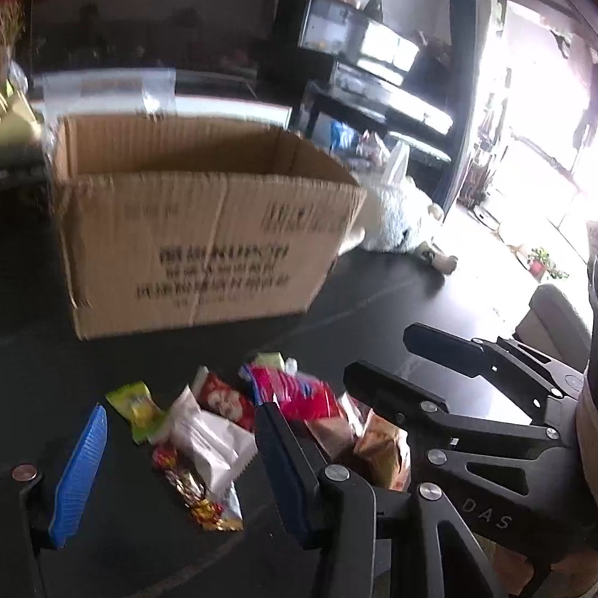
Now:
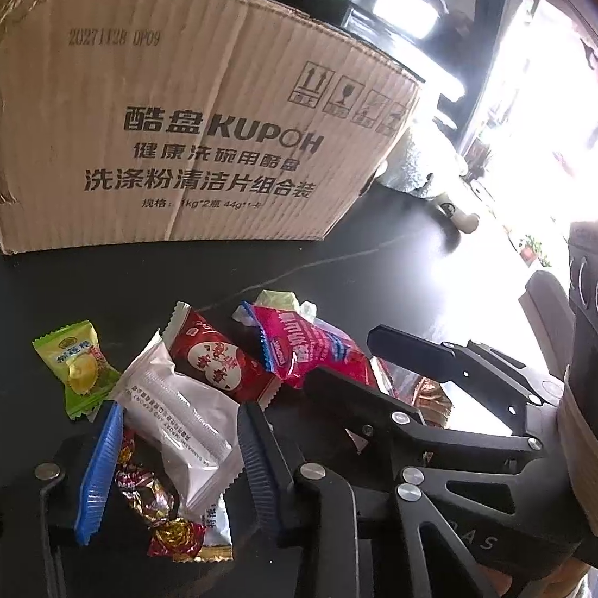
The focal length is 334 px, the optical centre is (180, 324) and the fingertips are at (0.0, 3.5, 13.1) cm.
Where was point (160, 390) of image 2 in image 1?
[192, 421]
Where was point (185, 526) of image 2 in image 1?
[210, 505]
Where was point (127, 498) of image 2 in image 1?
[174, 487]
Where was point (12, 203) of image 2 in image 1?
[89, 308]
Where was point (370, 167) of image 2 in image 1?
[330, 255]
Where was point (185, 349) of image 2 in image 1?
[206, 396]
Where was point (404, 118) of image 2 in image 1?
[349, 218]
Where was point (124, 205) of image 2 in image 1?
[161, 306]
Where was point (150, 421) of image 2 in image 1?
[187, 439]
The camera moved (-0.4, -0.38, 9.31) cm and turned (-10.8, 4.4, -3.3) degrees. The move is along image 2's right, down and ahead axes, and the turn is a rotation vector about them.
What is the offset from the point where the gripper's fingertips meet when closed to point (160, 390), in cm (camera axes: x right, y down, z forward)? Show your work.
Match in image 1: (192, 421)
Lens distortion: too large to triangulate
Depth: about 13.1 cm
Right of the camera = (x - centre x) * depth / focal length = (160 - 180) * 13.1 / 334 = -0.8 cm
Down from the camera = (y - centre y) * depth / focal length = (390 - 324) * 13.1 / 334 = 2.6 cm
From the fingertips = (right, down, depth) - fingertips = (-0.8, 2.6, 13.1) - (0.0, 3.5, 13.1) = (-0.8, -0.9, 0.0) cm
If I closed now, would that point be between the fingertips? yes
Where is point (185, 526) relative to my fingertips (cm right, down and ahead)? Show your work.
Match in image 1: (210, 505)
Lens distortion: significant, but it mostly cancels in the depth
Without the rotation = (210, 505) rotated by (10.8, -4.4, 3.3) degrees = (175, 431)
Shift in y = 431 - 526 = -95 px
Pixels from centre = 431 - 324 = 107 px
Depth = (focal length * move down - pixels from centre * move ahead) / shift = (334 * (-0.38) - 107 * 9.31) / (-95) = (-126.92 - 996.17) / (-95) = -1123.09 / (-95) = 11.8 cm
Right of the camera: about 0.2 cm
Down from the camera: about 8.2 cm
From the fingertips = (right, down, depth) - fingertips = (0.2, 8.2, 11.8) - (0.0, 3.5, 13.1) = (0.2, 4.7, -1.3) cm
If I closed now, would that point be between the fingertips? no
